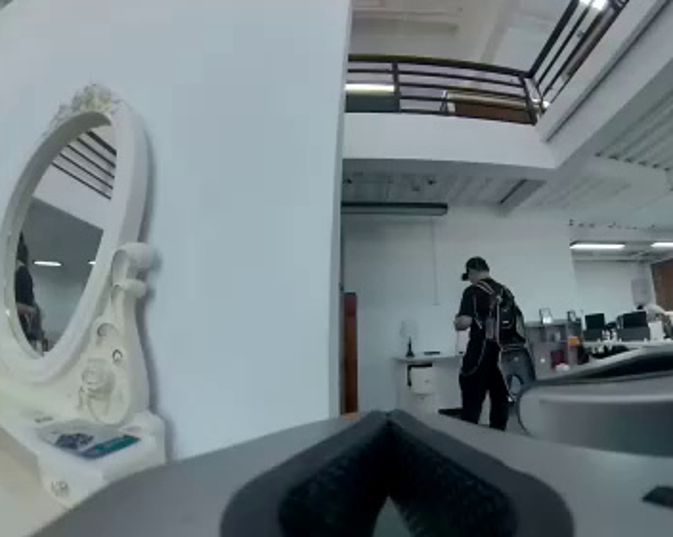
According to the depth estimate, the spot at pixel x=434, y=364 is two hundred seventy-one centimetres from the camera.
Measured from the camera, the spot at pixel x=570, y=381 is ten centimetres away.
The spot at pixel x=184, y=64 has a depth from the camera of sixty-three centimetres.
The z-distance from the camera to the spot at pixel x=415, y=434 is eight centimetres.
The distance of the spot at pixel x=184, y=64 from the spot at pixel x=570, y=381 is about ninety-three centimetres.
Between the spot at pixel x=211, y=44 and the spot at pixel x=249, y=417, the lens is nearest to the spot at pixel x=249, y=417.
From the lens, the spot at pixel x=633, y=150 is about one hundred seventy-seven centimetres away.
